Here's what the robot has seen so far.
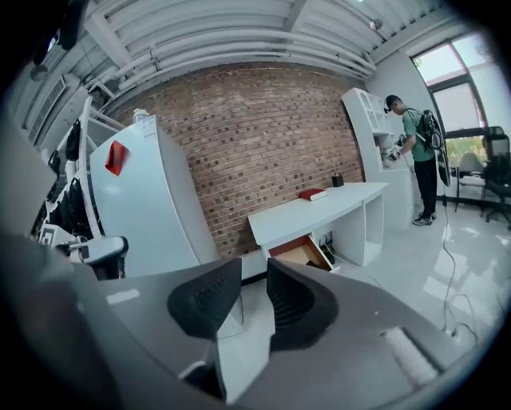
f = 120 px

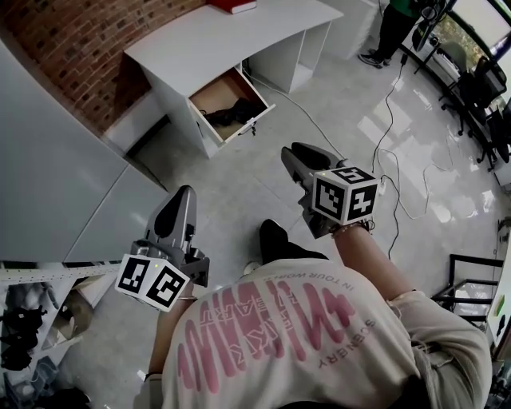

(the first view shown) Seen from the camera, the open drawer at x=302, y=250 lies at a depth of 76.9 cm.
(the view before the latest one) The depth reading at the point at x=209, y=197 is 111.3 cm.
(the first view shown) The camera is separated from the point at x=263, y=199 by 121.2 cm.
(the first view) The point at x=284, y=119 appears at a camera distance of 117.6 cm.
